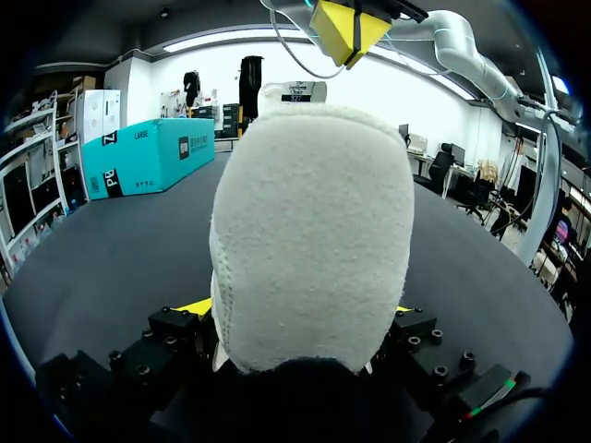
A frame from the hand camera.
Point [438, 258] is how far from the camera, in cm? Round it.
19 cm
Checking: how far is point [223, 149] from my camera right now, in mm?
2924 mm
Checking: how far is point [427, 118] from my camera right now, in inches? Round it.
107 in
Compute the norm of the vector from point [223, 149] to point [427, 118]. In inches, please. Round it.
152 in
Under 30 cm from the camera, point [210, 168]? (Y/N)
N
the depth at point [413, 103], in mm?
2594 mm
